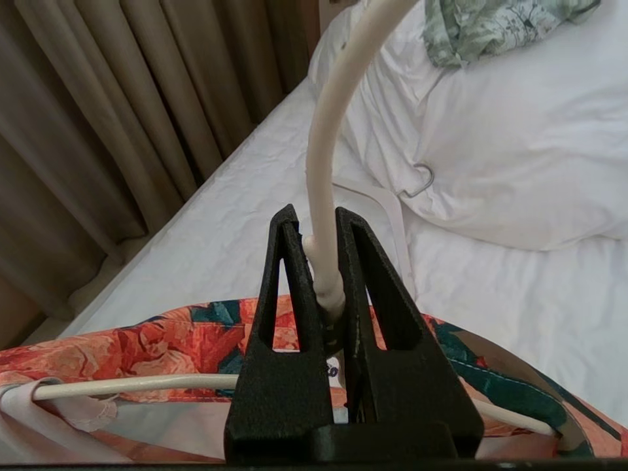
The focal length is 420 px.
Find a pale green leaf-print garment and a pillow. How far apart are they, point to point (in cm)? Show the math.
Pale green leaf-print garment: pixel (477, 28), depth ≈ 79.0 cm
Pillow: pixel (556, 131), depth ≈ 77.5 cm
Difference in the image plane ≈ 24.3 cm
Depth difference = 79.0 - 77.5 = 1.5 cm
Distance = √(difference in the image plane² + depth difference²) = √(24.3² + 1.5²) = 24.3 cm
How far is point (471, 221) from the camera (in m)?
0.903
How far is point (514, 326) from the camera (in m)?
0.801
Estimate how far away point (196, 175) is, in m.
1.859
